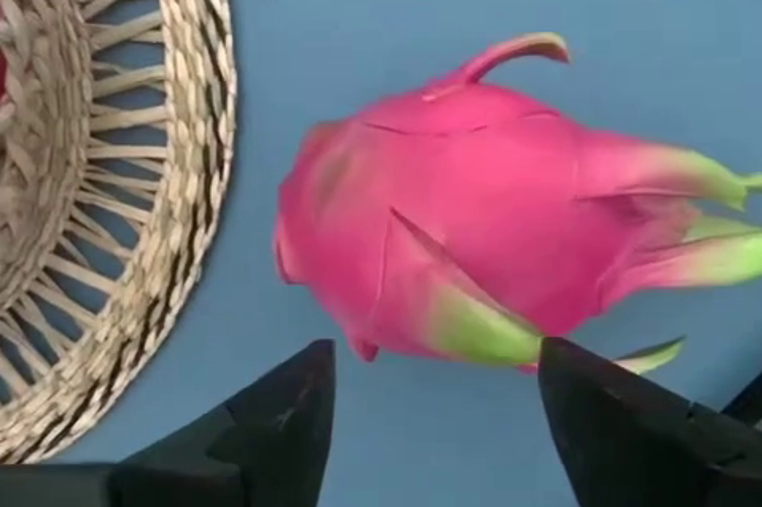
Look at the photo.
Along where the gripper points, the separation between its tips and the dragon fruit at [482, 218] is 0.025m.
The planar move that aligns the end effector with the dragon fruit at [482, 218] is 0.013m right and 0.024m up.
